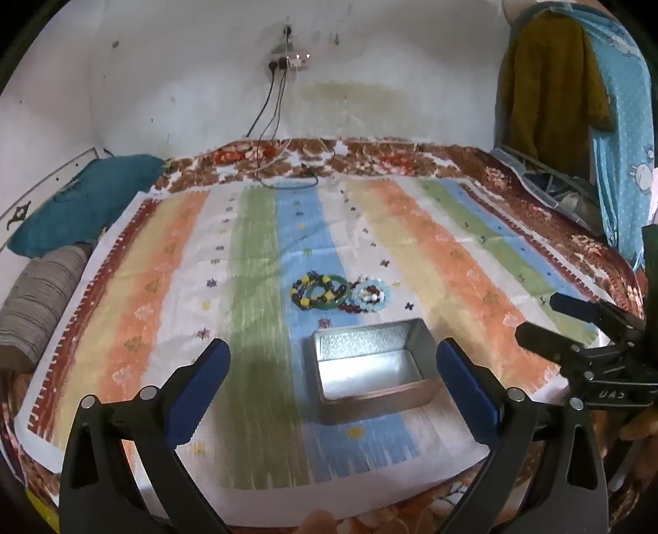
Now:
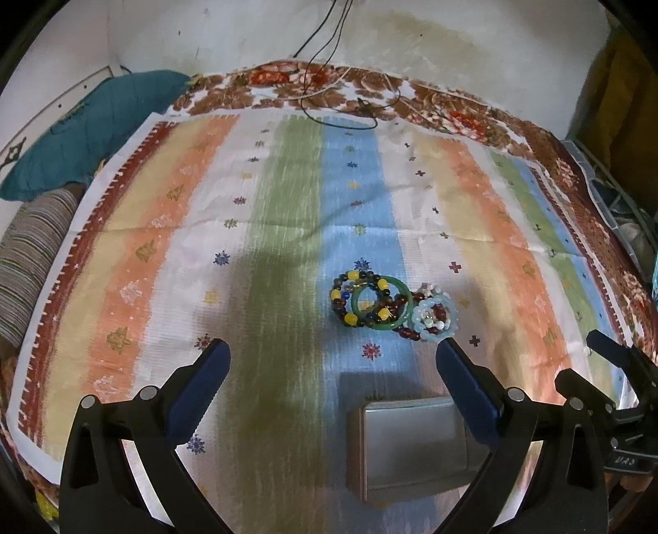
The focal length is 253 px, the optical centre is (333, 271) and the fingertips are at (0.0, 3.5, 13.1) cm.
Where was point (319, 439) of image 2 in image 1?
[293, 387]
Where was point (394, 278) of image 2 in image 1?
[336, 276]
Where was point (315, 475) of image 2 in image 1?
[292, 415]
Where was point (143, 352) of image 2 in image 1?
[155, 348]
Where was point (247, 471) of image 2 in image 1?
[238, 422]
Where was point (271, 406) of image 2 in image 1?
[253, 370]
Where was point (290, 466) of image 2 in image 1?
[271, 410]
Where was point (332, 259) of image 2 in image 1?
[289, 273]
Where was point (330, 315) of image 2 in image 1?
[291, 305]
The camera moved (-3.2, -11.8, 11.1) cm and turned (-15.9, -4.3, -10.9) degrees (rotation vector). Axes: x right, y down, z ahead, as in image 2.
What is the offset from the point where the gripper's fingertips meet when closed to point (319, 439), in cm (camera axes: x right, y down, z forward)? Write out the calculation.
Match in image 1: (293, 387)
Lens distortion: too large to triangulate
Depth ≈ 20.9 cm
Right of the camera ≈ -1.4 cm
Down from the camera ≈ 16.6 cm
Offset = (right, down, depth) − fingertips = (-1.4, 16.6, 20.9) − (0.0, 3.5, 13.1) = (-1.4, 13.1, 7.8) cm
Between the fingers? no
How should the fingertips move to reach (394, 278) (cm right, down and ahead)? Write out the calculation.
Match in image 1: (336, 276)
Lens distortion: small
Corrected for the turn = (336, 276) rotated by (15.9, 4.3, 10.9) degrees = (361, 207)
Parallax in y = 207 − 278 = -71 px
Pixels from centre = 207 − 271 = -64 px
Depth = (focal length × move down − pixels from centre × move ahead) / parallax = (253 × (-11.8) − (-64) × 11.1) / (-71) = (-2985.4 − (-710.4)) / (-71) = -2275 / (-71) = 32.0 cm
Right of the camera ≈ 7.9 cm
Down from the camera ≈ 0.9 cm
Offset = (right, down, depth) − fingertips = (7.9, 0.9, 32.0) − (0.0, 3.5, 13.1) = (7.9, -2.6, 18.9) cm
Between the fingers? no
